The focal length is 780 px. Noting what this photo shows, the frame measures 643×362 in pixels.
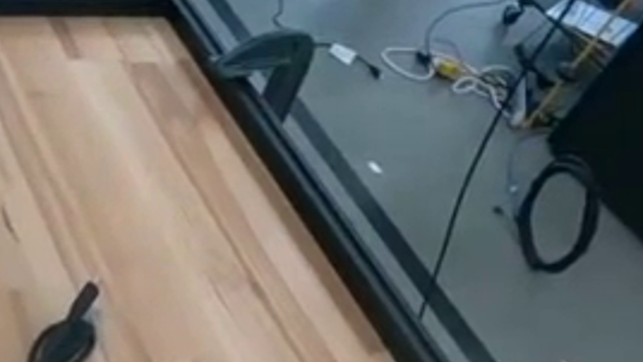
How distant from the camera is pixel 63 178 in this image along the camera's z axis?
1.606 feet

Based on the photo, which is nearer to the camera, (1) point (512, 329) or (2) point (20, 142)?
(2) point (20, 142)

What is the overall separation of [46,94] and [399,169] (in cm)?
181.2

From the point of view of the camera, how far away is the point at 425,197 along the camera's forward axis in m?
2.257

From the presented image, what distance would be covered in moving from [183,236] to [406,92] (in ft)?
7.254

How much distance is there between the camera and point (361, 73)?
2629 millimetres

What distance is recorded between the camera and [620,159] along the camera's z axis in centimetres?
258.0

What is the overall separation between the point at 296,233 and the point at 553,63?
102.92 inches

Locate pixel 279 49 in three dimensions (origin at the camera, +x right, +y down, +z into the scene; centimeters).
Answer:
(-3.6, -10.4, 64.4)

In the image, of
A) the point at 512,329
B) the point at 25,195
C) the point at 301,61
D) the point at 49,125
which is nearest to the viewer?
the point at 25,195

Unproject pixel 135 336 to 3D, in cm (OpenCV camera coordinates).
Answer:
(-10.4, 8.7, 42.3)

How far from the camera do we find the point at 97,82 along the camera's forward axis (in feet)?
1.895

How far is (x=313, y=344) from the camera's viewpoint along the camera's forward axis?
0.476 m

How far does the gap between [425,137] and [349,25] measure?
1.902 feet

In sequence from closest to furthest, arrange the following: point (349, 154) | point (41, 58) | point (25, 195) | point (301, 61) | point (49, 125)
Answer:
1. point (25, 195)
2. point (49, 125)
3. point (41, 58)
4. point (301, 61)
5. point (349, 154)

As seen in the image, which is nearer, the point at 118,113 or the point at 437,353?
the point at 437,353

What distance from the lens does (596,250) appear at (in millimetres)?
2408

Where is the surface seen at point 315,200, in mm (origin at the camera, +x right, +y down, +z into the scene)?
(-6, 14, 556)

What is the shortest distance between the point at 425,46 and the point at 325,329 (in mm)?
2556

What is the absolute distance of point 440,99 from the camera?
2.716 metres

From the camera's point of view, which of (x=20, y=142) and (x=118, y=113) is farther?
(x=118, y=113)

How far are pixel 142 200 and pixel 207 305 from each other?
9.0 centimetres

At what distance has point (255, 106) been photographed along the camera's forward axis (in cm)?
61.2
